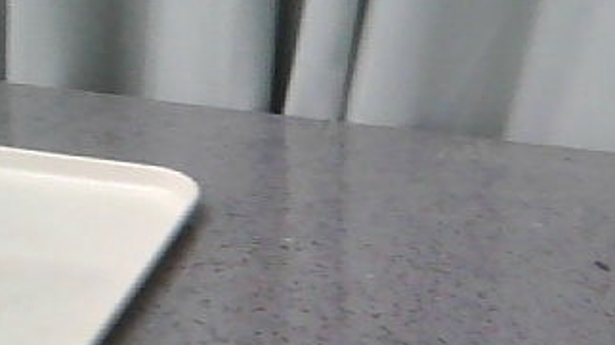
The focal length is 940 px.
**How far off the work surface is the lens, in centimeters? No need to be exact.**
It's 20 cm up.

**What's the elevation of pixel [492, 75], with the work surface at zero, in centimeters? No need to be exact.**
Its height is 4 cm.

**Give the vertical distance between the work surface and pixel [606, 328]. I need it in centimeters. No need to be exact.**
It's 0 cm up.

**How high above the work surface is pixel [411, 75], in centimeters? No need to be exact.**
It's 4 cm up.

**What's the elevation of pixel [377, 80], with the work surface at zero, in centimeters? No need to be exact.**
Its height is 3 cm.

